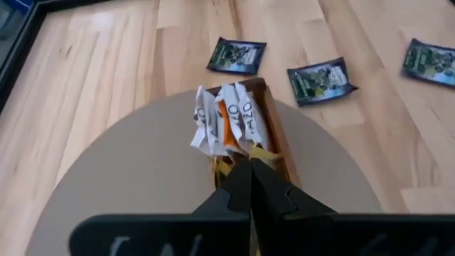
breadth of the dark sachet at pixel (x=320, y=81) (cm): 6.9
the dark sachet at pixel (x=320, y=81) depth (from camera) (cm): 29.6
